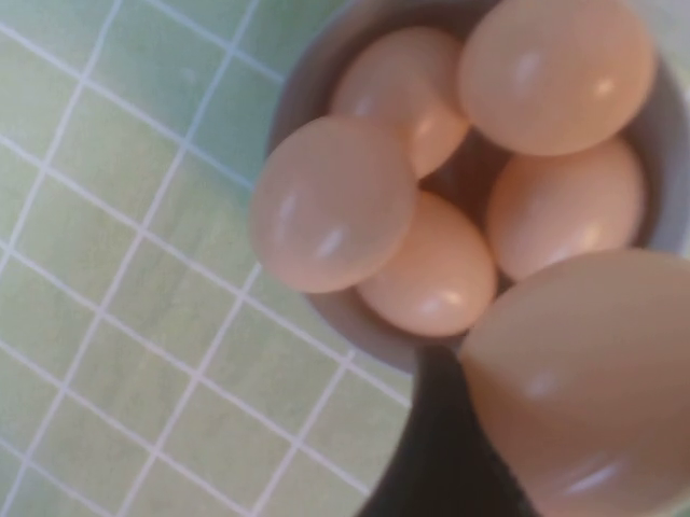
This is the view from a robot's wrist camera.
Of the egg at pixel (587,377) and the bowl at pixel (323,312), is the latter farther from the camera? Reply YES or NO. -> YES.
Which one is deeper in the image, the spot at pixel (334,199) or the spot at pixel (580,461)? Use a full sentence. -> Out of the spot at pixel (580,461) and the spot at pixel (334,199), the one further from the camera is the spot at pixel (334,199).
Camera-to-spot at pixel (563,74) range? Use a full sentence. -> The camera sees the spot at pixel (563,74) at a depth of 15.6cm.
